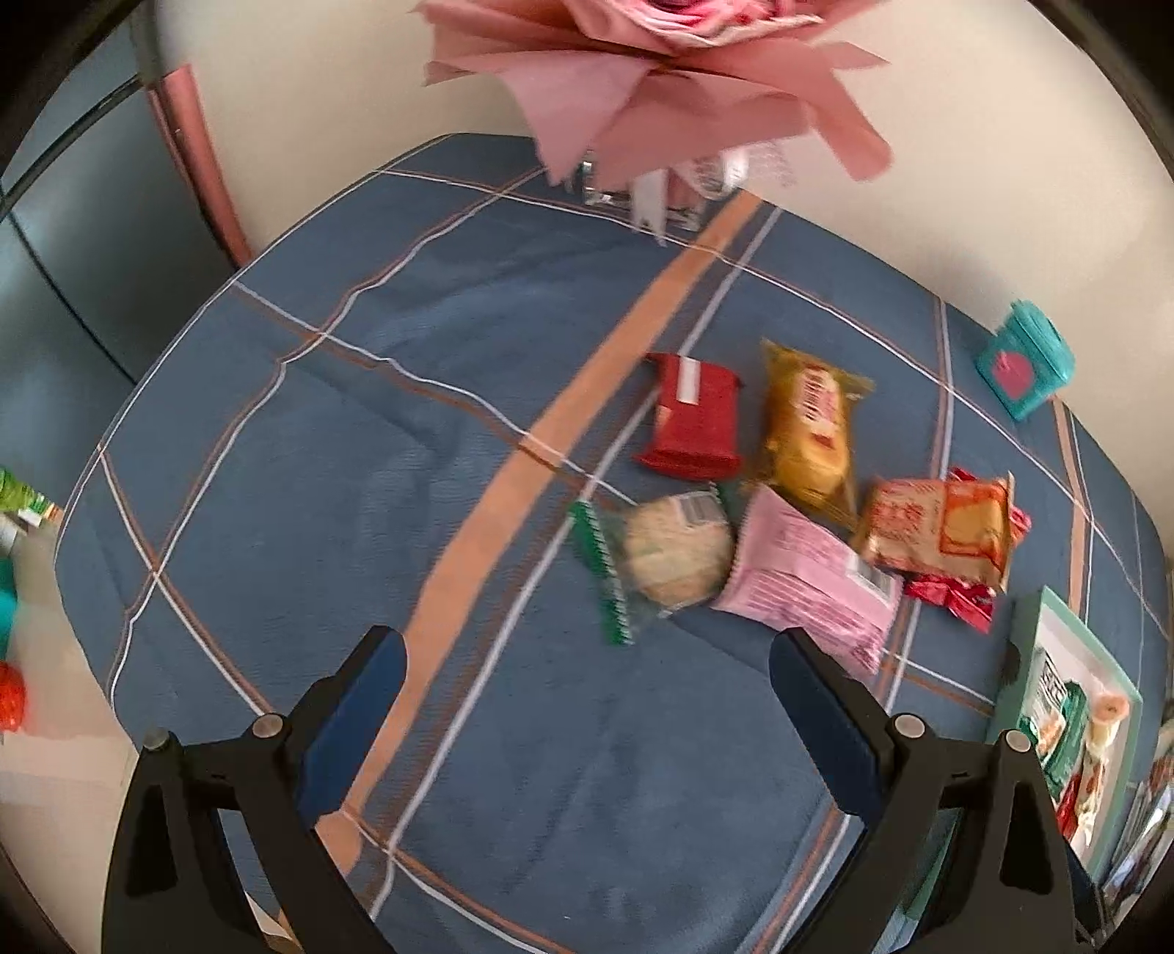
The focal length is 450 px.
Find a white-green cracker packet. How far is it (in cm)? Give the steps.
Position in the image: (658, 558)
Opposite edges: (595, 575), (733, 534)
Size in the image = sqrt((733 - 595)^2 + (575 - 534)^2) = 144 px
True size ≈ 6.5 cm
Depth = focal length * true size / size in the image = 450 * 6.5 / 144 = 20.3 cm
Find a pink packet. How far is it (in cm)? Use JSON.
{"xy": [797, 574], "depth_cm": 16.6}
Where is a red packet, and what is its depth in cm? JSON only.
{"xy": [695, 432], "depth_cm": 21.4}
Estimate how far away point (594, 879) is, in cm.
14.8
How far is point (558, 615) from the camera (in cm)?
19.8
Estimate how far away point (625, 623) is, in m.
0.193
